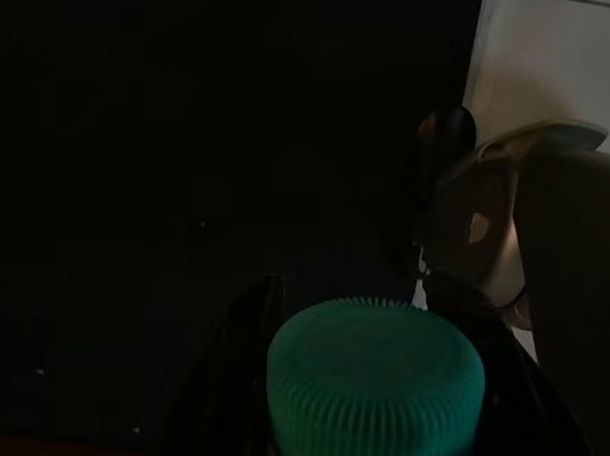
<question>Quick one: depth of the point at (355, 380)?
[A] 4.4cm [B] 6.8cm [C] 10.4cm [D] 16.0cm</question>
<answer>B</answer>
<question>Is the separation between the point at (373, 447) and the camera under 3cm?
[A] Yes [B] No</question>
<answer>B</answer>
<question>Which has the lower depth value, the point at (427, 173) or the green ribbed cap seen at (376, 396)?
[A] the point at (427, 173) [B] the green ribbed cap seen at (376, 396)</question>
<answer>B</answer>
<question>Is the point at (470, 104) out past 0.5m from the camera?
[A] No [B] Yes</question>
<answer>B</answer>
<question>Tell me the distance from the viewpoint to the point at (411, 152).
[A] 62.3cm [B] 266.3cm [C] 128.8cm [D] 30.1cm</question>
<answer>A</answer>
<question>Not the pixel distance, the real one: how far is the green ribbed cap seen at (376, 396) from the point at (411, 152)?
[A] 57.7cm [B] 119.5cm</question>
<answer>A</answer>
